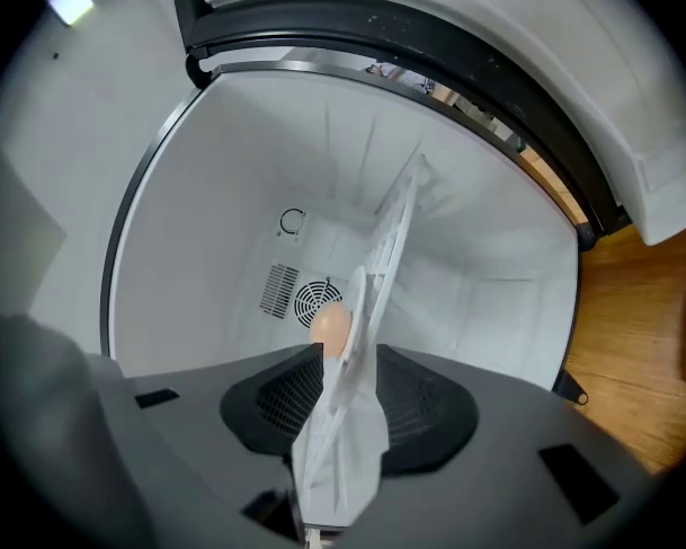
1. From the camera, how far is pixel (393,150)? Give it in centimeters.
Its depth is about 12.5 centimeters.
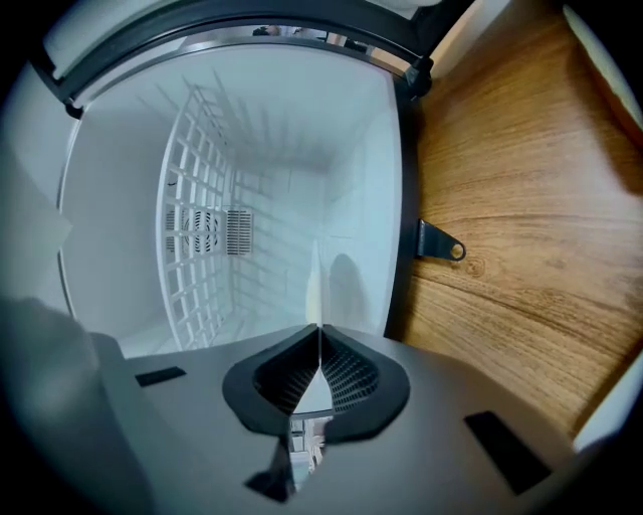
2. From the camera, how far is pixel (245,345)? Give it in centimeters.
Its depth is about 7.0 centimeters.
